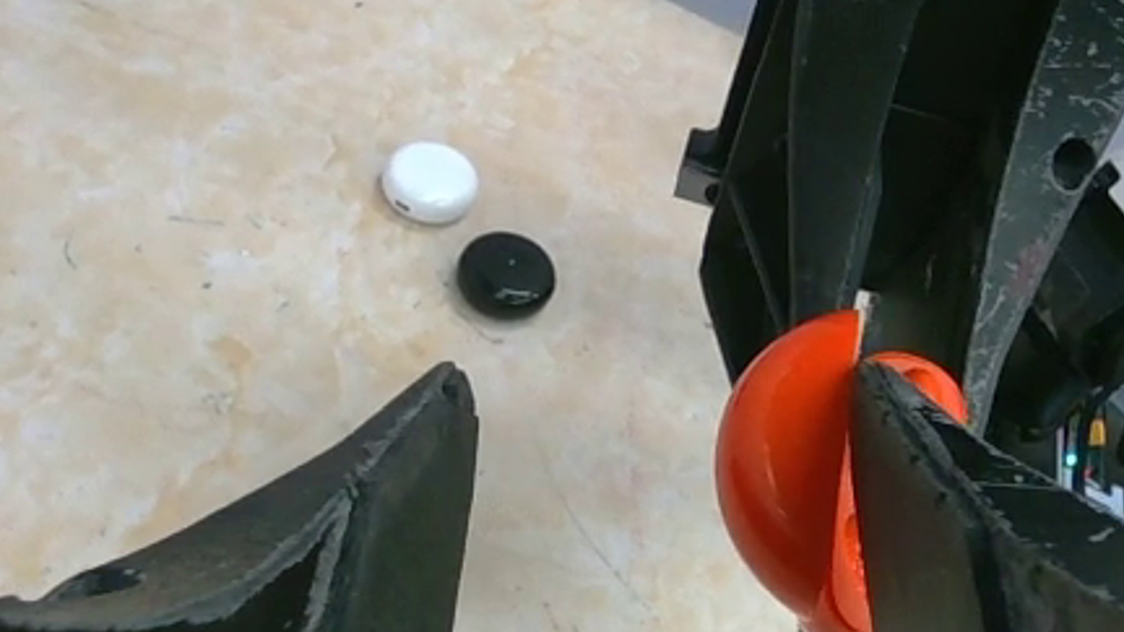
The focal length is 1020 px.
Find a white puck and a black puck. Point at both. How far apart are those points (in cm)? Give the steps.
White puck: at (428, 180), depth ≈ 52.0 cm
Black puck: at (503, 276), depth ≈ 49.6 cm
Gap across the image ≈ 6.4 cm
Depth gap = 52.0 − 49.6 = 2.4 cm
Distance = √(gap across the image² + depth gap²) = √(6.4² + 2.4²) = 6.8 cm
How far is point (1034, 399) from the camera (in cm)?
52.8
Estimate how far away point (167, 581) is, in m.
0.073
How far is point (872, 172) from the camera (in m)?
0.178
